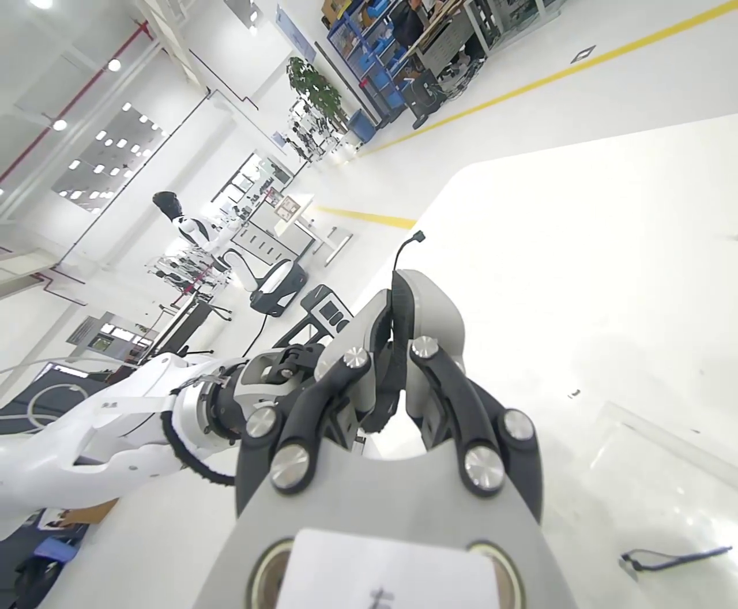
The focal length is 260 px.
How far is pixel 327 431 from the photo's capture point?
0.07 metres

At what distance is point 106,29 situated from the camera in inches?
150.57

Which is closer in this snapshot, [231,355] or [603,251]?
[603,251]

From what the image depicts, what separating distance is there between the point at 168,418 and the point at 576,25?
3467 millimetres

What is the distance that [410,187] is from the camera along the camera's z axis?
2.54 meters

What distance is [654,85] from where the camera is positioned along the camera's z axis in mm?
1306

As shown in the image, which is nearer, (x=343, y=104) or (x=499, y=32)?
(x=499, y=32)

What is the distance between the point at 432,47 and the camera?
10.084 ft

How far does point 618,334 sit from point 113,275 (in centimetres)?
710.2

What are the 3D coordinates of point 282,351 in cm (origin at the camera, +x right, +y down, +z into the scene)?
(-7.8, 4.8, 18.5)

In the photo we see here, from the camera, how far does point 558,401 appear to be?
25.9 centimetres

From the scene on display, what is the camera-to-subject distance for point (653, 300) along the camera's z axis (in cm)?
25.4

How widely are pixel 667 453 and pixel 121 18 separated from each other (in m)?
7.11

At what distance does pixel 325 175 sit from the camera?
5.14 m

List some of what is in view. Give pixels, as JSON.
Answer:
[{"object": "black zip tie", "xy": [419, 237]}]

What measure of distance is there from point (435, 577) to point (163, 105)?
7108mm

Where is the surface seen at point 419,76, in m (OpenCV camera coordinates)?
(0.350, -2.579, 3.188)

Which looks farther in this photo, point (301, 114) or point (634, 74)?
point (301, 114)
